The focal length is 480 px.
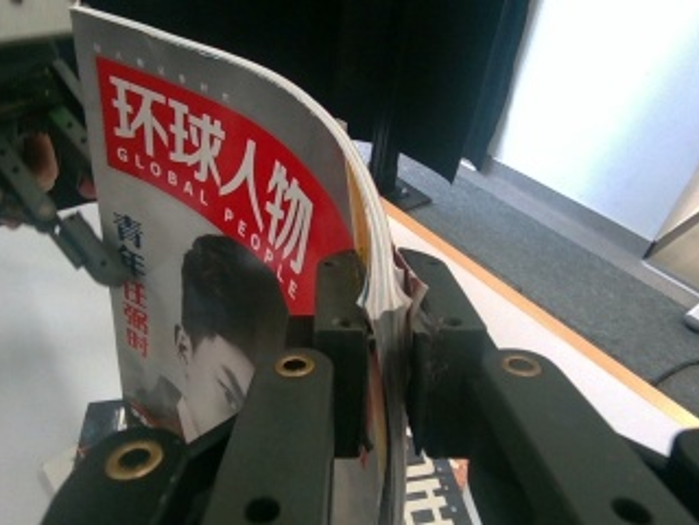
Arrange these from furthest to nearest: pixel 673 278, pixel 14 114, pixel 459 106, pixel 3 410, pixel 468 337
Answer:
pixel 673 278 → pixel 459 106 → pixel 3 410 → pixel 14 114 → pixel 468 337

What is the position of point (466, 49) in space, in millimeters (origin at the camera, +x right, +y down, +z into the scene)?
(348, -636, 1422)

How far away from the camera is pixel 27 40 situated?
7.20 inches

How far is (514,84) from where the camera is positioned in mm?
1896

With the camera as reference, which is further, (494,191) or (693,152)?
(494,191)

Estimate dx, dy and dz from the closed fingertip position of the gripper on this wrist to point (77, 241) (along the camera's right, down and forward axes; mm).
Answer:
(-134, -16, 107)

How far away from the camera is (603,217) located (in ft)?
5.946

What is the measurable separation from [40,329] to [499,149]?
1.961 m

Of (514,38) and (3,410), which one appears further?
(514,38)

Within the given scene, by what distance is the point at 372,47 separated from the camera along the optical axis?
5.165ft

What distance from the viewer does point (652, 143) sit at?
1.614 m

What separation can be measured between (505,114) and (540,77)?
0.210 metres

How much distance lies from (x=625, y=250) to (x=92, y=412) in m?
1.892

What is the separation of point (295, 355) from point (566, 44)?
1959 mm

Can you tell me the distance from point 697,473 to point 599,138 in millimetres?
1946

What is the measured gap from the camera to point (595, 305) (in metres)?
1.553

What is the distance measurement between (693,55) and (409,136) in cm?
87.9

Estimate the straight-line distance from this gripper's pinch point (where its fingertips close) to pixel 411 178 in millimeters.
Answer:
2013

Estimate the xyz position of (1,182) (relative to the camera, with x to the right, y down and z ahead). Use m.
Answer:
(-0.163, -0.037, 0.215)

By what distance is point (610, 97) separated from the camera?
1653mm

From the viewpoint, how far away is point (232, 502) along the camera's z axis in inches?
1.85

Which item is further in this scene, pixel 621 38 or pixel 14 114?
pixel 621 38

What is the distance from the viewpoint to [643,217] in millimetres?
1723

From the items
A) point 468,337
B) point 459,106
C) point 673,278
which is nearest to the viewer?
point 468,337

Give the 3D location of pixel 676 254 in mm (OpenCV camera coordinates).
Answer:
(1225, -29, 1808)

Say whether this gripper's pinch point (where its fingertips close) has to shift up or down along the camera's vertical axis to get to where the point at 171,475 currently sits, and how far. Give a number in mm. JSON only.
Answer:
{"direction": "down", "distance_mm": 17}

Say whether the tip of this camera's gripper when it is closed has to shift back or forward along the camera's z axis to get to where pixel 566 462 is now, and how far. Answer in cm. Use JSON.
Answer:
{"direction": "back", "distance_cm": 6.0}
